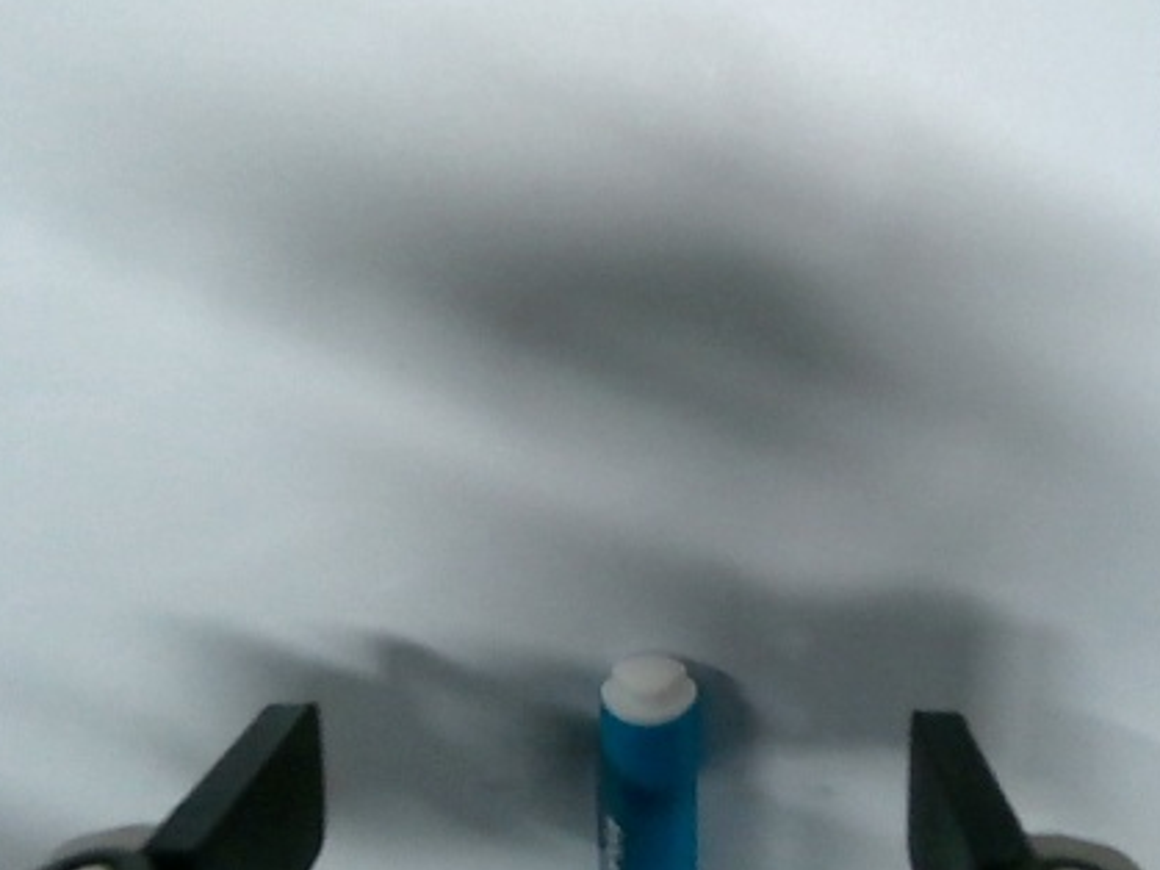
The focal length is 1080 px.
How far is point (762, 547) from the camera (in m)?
0.172
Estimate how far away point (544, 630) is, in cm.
17.6
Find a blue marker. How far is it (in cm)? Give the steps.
Pixel: (643, 849)
Opposite edges: (599, 835), (696, 835)
Size in the image = 696 - 599 = 97 px
True size ~ 1.6 cm
Distance = focal length * true size / size in the image = 1080 * 1.6 / 97 = 17.8 cm
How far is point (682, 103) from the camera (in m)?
0.159
